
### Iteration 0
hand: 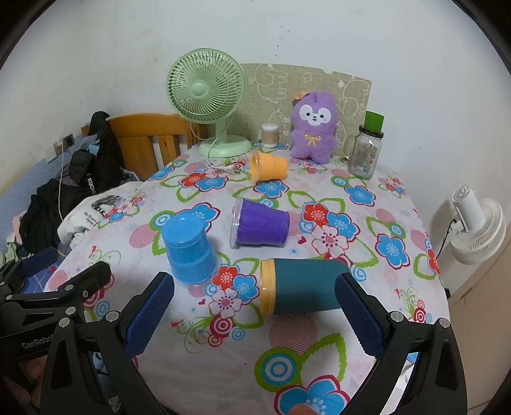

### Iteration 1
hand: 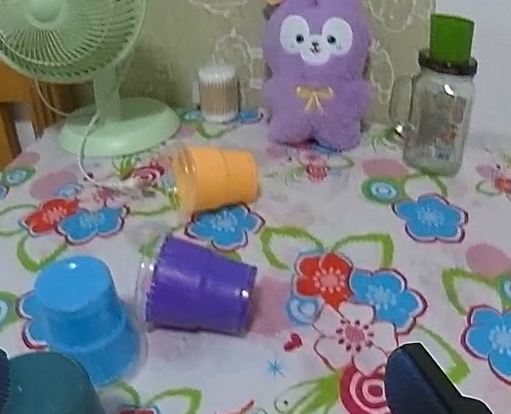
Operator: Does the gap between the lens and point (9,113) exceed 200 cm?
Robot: No.
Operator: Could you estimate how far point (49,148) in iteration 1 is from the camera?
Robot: Roughly 62.7 cm.
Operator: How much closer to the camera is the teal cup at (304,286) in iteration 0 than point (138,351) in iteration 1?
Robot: 14.0 cm.
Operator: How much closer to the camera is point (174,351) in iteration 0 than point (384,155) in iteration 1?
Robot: 43.0 cm.
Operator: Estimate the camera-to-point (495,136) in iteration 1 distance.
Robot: Roughly 66.5 cm.
